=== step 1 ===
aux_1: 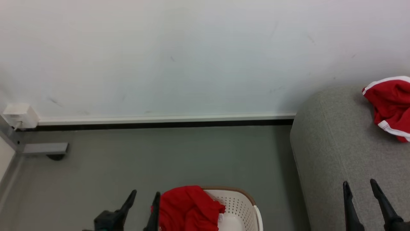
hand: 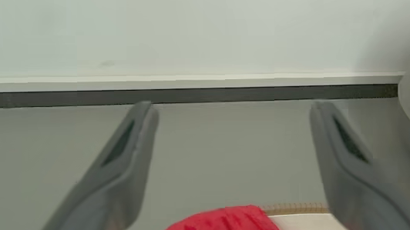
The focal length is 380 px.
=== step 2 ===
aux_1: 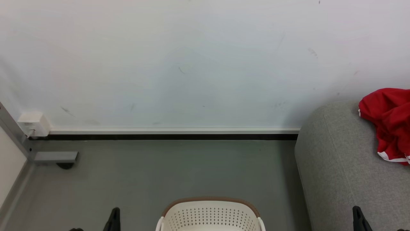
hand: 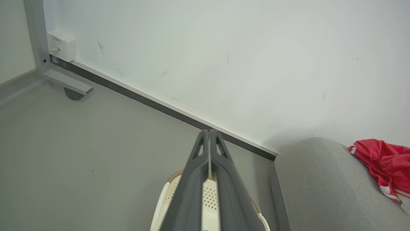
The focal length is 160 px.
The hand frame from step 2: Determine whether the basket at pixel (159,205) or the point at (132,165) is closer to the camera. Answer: basket at pixel (159,205)
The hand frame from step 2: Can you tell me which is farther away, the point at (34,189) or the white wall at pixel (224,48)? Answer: white wall at pixel (224,48)
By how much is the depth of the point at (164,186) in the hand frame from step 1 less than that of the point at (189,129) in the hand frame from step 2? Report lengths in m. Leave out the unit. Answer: 0.132
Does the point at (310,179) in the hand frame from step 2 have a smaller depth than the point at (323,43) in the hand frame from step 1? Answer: Yes
